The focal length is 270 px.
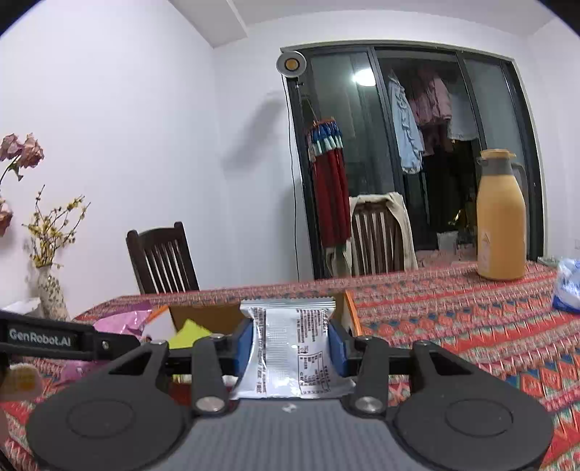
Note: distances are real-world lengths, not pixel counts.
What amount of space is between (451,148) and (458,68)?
118.8 centimetres

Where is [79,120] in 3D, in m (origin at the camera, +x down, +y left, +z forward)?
(-0.494, 0.737, 0.624)

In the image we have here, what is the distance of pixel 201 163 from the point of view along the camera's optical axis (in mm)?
1590

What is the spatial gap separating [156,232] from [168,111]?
711 mm

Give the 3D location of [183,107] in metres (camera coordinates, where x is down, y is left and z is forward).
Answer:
(-0.939, 0.657, 1.356)

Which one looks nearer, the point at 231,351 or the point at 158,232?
the point at 231,351

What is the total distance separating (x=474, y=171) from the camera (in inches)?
118.96

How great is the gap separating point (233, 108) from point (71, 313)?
1.84 meters

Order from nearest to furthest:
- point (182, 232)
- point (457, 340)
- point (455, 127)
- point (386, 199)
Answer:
point (457, 340) → point (182, 232) → point (386, 199) → point (455, 127)

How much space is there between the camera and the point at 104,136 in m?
0.76

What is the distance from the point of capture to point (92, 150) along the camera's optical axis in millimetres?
712

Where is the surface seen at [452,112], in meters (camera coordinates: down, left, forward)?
(-1.495, -1.611, 2.029)

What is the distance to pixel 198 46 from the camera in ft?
4.86

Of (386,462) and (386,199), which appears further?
(386,199)

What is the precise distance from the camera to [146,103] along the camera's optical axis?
3.306ft

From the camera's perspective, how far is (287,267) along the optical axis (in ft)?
6.69

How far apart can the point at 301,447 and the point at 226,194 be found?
6.729 feet

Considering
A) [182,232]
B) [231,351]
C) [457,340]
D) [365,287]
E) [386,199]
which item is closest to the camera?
[231,351]

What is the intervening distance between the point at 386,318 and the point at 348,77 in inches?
84.42

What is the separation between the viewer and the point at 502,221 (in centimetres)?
46.4

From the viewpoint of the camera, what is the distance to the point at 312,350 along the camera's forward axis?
12.4 cm

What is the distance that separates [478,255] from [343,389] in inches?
24.94
